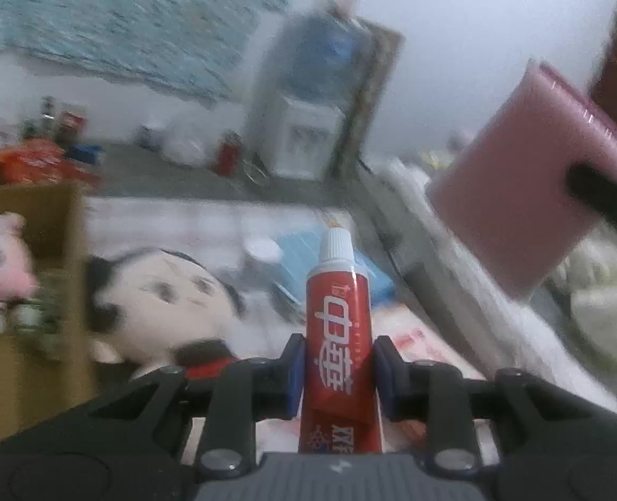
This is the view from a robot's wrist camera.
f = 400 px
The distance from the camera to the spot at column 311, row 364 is 12.8 cm.
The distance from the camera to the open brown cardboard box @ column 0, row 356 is 33.2 cm.
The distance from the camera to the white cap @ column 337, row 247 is 16.0 cm.
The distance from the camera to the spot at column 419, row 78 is 197.3 cm.
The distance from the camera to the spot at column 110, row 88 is 155.5 cm.
